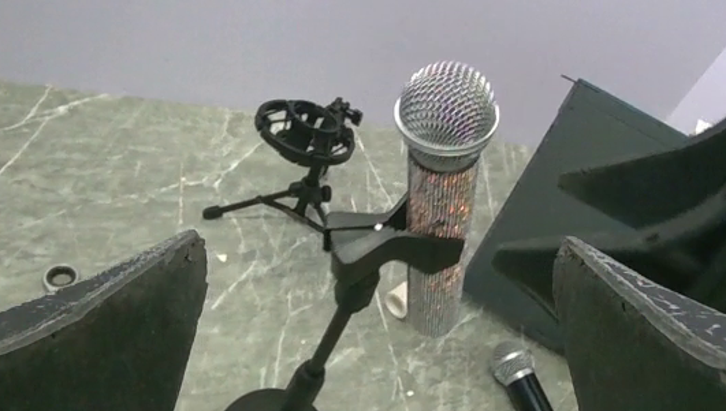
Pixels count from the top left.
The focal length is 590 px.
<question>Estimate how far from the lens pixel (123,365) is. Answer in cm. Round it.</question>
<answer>11</answer>
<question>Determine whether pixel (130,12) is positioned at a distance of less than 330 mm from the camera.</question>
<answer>nope</answer>
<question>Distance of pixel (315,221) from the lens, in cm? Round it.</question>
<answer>77</answer>
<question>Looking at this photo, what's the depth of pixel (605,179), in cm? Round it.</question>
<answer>33</answer>
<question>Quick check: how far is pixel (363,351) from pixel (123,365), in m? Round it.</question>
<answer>0.57</answer>
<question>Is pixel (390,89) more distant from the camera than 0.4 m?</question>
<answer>yep</answer>
